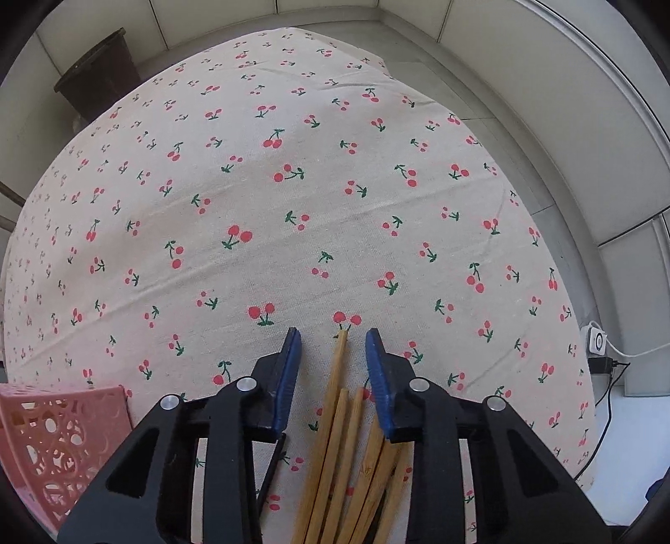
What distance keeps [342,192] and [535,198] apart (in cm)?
60.3

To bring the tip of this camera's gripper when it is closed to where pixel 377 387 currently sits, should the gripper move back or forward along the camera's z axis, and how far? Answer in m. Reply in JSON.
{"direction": "back", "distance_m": 0.043}

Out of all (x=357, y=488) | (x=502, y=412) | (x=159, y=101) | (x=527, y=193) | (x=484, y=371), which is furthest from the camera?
(x=527, y=193)

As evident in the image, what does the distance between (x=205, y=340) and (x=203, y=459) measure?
0.073m

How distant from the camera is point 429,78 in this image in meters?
0.565

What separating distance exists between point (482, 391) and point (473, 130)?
0.638 meters

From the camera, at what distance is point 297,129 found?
15.0 centimetres

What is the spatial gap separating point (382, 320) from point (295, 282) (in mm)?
48

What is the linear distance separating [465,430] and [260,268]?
119 millimetres

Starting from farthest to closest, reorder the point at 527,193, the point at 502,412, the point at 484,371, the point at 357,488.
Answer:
1. the point at 527,193
2. the point at 484,371
3. the point at 357,488
4. the point at 502,412

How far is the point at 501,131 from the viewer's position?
0.525 m

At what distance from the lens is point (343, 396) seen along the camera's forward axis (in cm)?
11.7

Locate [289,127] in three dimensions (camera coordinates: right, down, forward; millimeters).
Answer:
(-30, -97, 150)

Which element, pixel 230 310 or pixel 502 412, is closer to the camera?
pixel 502 412

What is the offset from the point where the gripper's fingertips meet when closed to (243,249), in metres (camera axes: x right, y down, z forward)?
(-0.050, -0.048, 0.004)

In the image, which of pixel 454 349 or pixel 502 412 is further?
pixel 454 349

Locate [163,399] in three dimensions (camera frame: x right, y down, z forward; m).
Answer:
(-0.057, 0.042, 0.065)

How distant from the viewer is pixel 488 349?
0.417 ft

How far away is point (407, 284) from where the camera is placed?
5.31 inches

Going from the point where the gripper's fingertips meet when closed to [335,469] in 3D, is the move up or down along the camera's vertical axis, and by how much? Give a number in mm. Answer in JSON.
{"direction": "down", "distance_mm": 70}

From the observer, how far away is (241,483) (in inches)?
1.64

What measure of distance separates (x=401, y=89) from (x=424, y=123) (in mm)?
39

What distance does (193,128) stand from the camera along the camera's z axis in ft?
0.494

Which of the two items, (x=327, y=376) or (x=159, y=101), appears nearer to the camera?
(x=327, y=376)

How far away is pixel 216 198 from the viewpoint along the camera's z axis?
0.138 metres

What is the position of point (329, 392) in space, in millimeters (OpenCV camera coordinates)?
(-3, 59, 118)

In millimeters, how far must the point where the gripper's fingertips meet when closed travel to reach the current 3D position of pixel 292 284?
36
